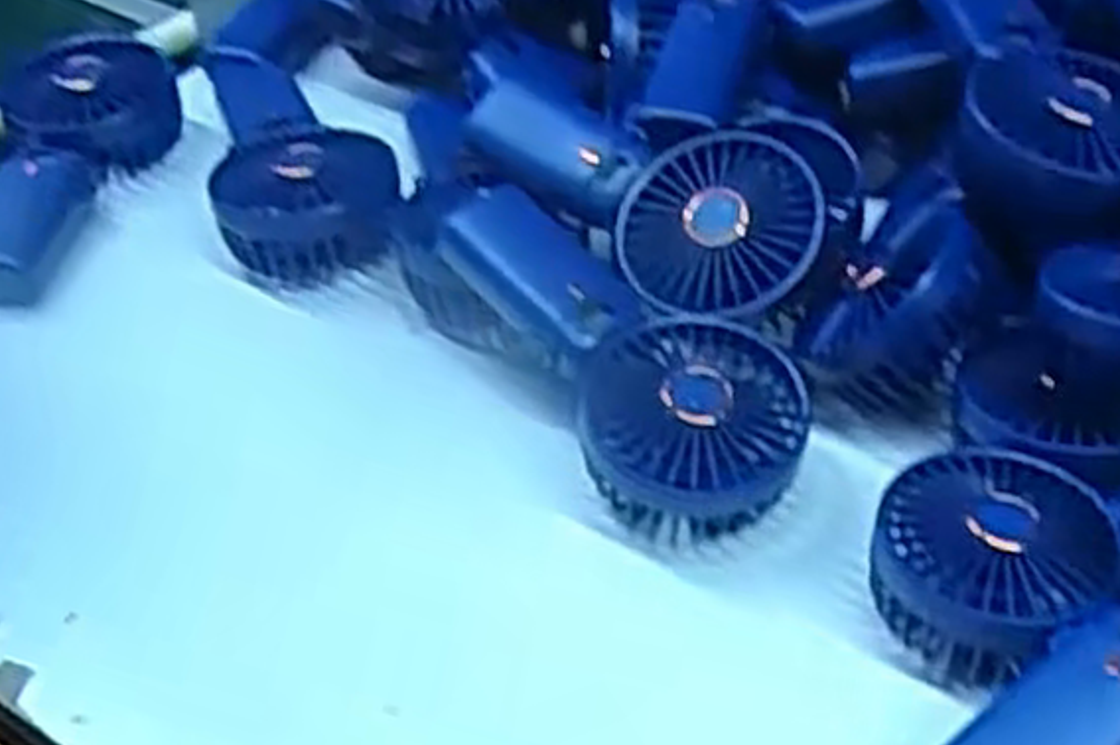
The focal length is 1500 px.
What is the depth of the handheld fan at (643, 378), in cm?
59.9
